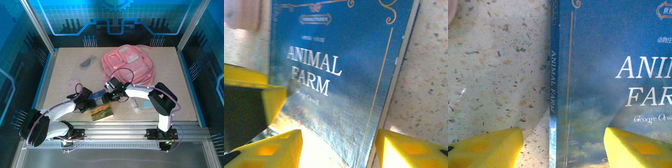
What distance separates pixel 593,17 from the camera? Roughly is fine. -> 65 millimeters.
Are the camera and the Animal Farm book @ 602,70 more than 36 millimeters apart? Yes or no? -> Yes.
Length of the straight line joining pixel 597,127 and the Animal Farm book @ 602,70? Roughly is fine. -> 38 millimeters.
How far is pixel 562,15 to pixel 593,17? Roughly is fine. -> 15 millimeters.
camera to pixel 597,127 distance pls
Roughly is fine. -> 87 millimeters.
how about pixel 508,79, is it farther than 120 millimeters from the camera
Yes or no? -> No.
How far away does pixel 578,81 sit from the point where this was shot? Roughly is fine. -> 74 millimeters.
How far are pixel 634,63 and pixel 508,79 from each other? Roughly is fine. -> 72 millimeters.
